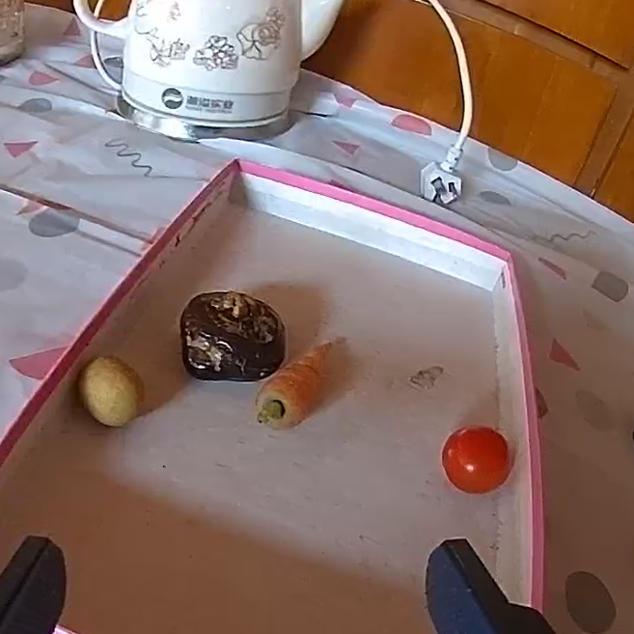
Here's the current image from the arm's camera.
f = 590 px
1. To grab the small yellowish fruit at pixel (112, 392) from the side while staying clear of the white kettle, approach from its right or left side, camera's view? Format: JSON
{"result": "left"}
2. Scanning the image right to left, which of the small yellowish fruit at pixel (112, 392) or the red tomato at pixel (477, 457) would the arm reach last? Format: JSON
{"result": "the small yellowish fruit"}
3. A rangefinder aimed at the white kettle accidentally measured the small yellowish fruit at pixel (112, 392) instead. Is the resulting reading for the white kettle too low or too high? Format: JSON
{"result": "too low"}
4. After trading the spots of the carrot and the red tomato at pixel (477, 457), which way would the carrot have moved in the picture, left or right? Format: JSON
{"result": "right"}
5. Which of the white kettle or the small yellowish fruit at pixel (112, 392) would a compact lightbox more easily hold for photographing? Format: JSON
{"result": "the small yellowish fruit"}
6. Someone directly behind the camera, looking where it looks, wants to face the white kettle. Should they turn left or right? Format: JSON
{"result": "left"}
